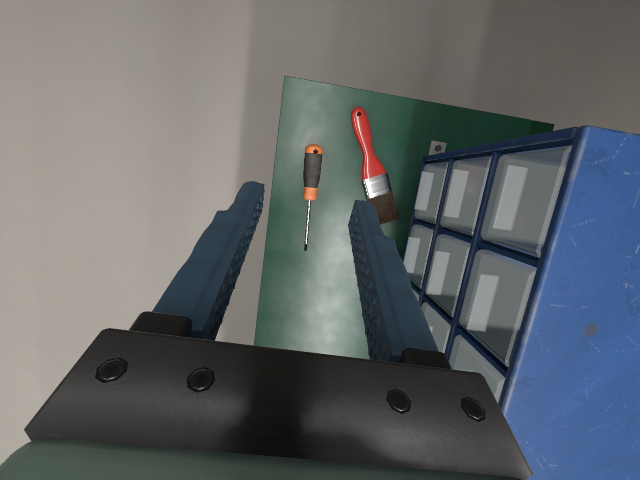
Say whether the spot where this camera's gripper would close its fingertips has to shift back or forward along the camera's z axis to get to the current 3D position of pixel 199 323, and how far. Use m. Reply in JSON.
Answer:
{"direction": "back", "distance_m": 0.090}

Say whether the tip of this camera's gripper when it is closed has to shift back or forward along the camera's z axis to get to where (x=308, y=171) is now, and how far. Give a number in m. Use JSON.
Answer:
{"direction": "forward", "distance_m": 0.216}

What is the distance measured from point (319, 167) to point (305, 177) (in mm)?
22

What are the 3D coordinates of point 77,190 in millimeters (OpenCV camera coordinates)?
(-890, -182, 1103)

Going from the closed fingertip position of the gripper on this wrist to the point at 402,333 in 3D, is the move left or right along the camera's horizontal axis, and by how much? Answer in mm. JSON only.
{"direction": "right", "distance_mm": 30}

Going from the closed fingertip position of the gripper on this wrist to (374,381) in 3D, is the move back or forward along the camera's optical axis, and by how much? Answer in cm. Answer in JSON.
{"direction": "back", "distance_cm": 10.7}

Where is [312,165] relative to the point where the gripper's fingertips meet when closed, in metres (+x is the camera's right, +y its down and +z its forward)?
(-0.003, -0.075, 0.214)

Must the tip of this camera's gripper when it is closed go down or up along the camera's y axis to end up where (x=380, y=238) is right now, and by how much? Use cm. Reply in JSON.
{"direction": "down", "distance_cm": 1.9}

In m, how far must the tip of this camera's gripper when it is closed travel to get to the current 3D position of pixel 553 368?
0.201

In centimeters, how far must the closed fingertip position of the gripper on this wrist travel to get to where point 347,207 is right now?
25.4

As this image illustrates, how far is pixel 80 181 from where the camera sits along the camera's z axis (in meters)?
1.098

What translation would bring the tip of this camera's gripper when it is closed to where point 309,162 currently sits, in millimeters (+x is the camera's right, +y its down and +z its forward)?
(-7, -79, 213)

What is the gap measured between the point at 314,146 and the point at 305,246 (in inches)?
5.24

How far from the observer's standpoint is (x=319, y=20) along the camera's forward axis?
104.8 centimetres

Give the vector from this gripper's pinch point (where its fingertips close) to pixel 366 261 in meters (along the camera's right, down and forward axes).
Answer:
(0.025, 0.028, -0.046)

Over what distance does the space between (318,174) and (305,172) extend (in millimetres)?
17

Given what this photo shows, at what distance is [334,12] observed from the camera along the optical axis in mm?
1046

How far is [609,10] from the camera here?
1104 mm

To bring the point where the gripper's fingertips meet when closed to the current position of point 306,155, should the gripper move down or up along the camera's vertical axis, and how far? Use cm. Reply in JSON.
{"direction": "up", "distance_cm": 8.8}
